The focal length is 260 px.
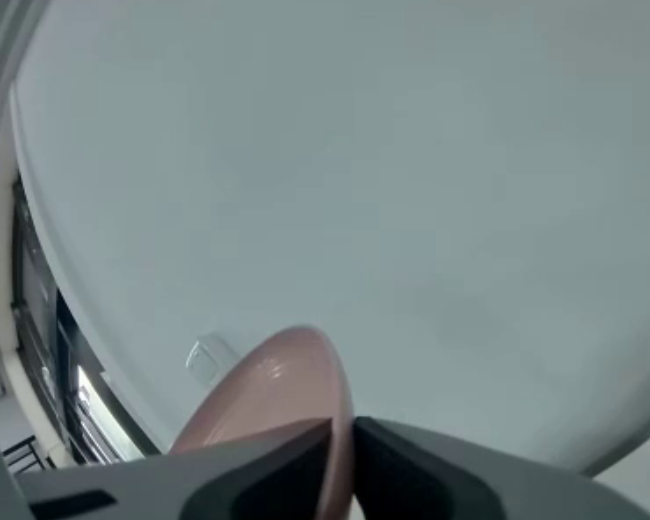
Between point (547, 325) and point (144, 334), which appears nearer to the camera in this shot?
point (547, 325)

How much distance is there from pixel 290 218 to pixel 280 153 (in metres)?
0.100

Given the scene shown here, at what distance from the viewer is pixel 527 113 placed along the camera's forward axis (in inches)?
10.20

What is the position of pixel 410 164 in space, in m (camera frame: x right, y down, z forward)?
(0.106, -0.124, 0.322)

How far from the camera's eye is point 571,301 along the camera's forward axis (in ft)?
0.812

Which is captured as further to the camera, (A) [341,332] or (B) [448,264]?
(A) [341,332]

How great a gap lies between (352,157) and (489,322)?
284 mm

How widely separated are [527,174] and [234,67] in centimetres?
48.9

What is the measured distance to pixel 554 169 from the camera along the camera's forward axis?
25.1cm

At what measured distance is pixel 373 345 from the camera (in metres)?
0.356

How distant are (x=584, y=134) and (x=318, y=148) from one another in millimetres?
356

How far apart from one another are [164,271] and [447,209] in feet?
1.721

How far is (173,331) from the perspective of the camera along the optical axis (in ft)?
1.682

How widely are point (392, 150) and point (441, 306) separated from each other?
0.214m

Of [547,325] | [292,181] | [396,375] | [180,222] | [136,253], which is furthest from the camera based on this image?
[136,253]

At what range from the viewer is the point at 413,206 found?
32.4cm

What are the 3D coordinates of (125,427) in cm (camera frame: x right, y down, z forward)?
(-121.9, 94.5, 122.1)

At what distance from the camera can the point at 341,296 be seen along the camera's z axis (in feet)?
1.214

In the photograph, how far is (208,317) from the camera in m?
0.472

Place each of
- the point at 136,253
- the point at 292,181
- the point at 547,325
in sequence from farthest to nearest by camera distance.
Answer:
the point at 136,253, the point at 292,181, the point at 547,325

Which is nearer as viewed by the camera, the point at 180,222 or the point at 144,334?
the point at 180,222

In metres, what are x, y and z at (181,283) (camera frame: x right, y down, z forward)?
(-0.278, 0.041, 0.491)

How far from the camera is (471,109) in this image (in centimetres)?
28.7
